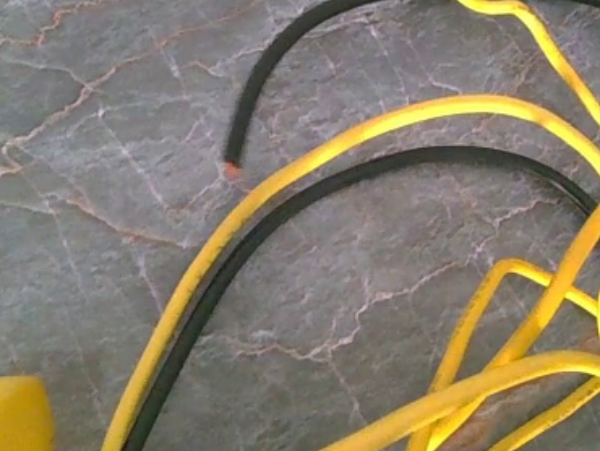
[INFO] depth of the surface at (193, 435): 12.1 centimetres.
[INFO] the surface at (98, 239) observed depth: 12.3 centimetres.
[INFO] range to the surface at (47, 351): 12.0 centimetres.
